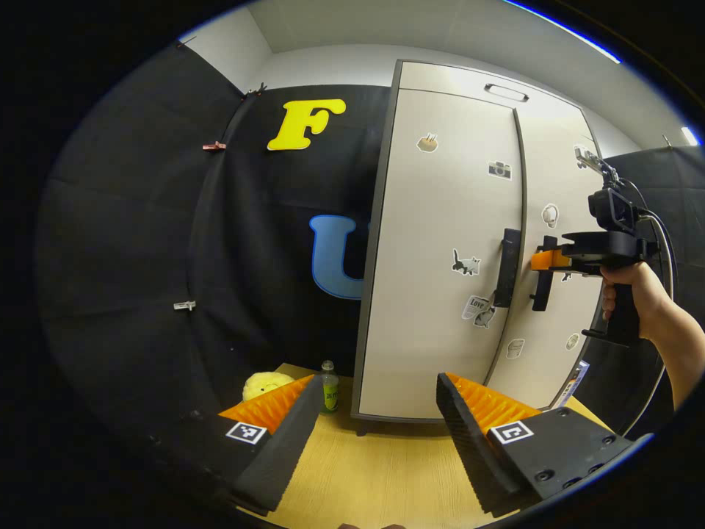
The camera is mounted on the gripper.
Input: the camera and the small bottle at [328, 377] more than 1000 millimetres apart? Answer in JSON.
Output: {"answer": false}
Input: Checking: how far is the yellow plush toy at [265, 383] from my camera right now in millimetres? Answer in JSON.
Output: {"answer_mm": 551}
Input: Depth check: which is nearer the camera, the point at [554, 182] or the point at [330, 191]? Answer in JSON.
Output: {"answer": "point at [554, 182]"}
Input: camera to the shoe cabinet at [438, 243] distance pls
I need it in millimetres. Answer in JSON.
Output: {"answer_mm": 376}
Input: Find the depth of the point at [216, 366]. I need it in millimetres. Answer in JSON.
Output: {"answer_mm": 859}
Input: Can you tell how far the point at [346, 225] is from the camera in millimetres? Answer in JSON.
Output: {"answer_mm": 797}
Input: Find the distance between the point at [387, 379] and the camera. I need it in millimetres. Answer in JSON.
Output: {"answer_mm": 420}
